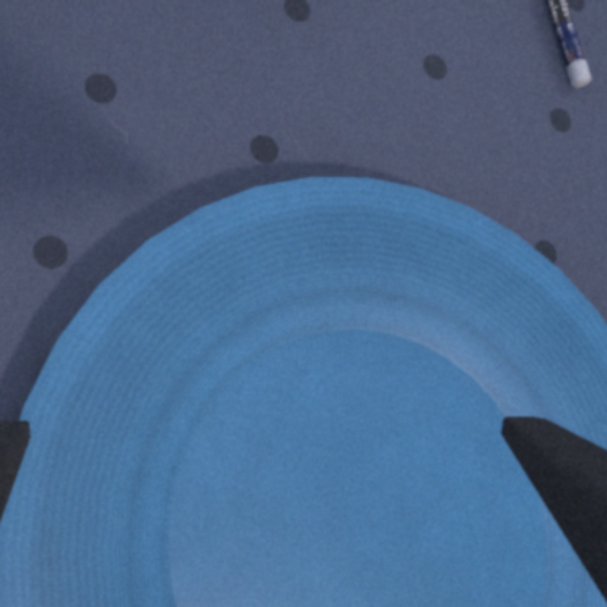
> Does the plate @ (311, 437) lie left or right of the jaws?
right
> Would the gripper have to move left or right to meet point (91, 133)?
left
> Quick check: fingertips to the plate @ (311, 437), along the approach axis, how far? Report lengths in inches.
3.8 inches
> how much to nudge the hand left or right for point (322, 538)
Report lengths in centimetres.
2.7 centimetres right
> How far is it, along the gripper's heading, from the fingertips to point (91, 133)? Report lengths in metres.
0.133 metres
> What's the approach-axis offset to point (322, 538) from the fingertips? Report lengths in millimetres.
81 millimetres
